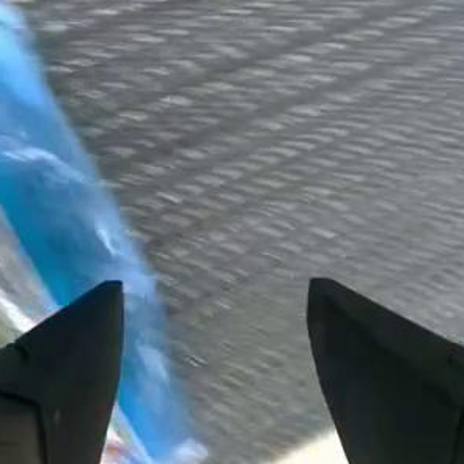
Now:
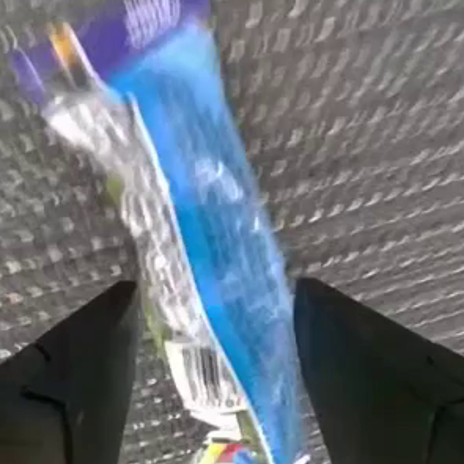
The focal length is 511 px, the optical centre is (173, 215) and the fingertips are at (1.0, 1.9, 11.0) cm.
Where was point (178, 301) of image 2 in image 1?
[25, 303]
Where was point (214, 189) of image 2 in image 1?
[48, 181]
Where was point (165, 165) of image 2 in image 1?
out of view
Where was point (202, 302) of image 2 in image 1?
[51, 302]
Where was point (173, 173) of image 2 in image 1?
out of view
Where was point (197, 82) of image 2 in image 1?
[7, 63]
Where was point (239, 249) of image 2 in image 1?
[85, 240]
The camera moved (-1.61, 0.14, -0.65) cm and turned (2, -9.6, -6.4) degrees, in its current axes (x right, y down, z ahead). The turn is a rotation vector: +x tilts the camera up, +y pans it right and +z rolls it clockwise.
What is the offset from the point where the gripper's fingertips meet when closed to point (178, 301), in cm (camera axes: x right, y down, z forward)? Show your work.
Match in image 1: (25, 303)
Lens distortion: small
With the camera's turn undone = (25, 303) rotated by (-2, 9.6, 6.4) degrees = (104, 306)
Disparity in x = 104 - 178 = -74 px
Pixels from centre = 104 - 173 = -69 px
Depth = (focal length · move right - pixels from centre · move ahead) / disparity = (511 · (-1.61) - (-69) · (-0.65)) / (-74) = (-822.71 - 44.85) / (-74) = -867.56 / (-74) = 11.7 cm
Right of the camera = (x - centre x) · depth / focal length = (178 - 173) · 11.7 / 511 = 0.1 cm
Down from the camera = (y - centre y) · depth / focal length = (301 - 215) · 11.7 / 511 = 2.0 cm
Offset = (right, down, depth) - fingertips = (0.1, 2.0, 11.7) - (1.0, 1.9, 11.0) = (-0.9, 0.1, 0.7) cm
Between the fingers? maybe
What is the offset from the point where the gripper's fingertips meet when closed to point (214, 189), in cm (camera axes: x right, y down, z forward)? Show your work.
Match in image 1: (48, 181)
Lens distortion: small
With the camera's turn undone = (48, 181) rotated by (-2, 9.6, 6.4) degrees = (139, 191)
Disparity in x = 139 - 214 = -75 px
Pixels from centre = 139 - 173 = -34 px
Depth = (focal length · move right - pixels from centre · move ahead) / disparity = (511 · (-1.61) - (-34) · (-0.65)) / (-75) = (-822.71 - 22.1) / (-75) = -844.81 / (-75) = 11.3 cm
Right of the camera = (x - centre x) · depth / focal length = (214 - 173) · 11.3 / 511 = 0.9 cm
Down from the camera = (y - centre y) · depth / focal length = (189 - 215) · 11.3 / 511 = -0.6 cm
Offset = (right, down, depth) - fingertips = (0.9, -0.6, 11.3) - (1.0, 1.9, 11.0) = (-0.1, -2.5, 0.3) cm
Between the fingers? no
